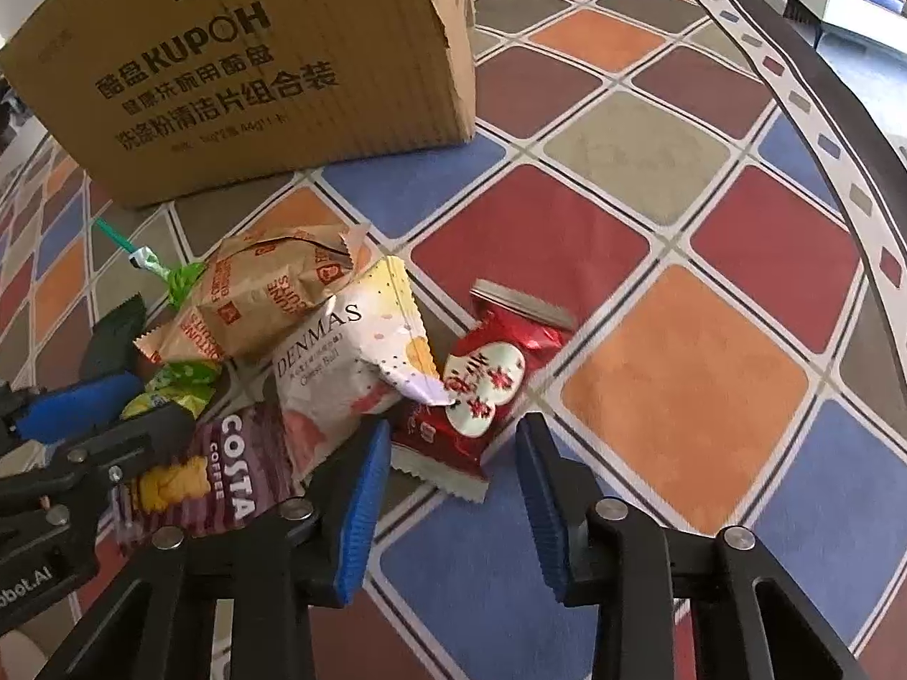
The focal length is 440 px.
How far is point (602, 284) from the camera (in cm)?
14.5
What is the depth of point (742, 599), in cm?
4.8
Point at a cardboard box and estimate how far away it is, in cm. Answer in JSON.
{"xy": [276, 17], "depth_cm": 12.5}
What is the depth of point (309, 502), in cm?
7.6
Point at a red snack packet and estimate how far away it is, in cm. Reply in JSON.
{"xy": [439, 445], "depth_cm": 11.4}
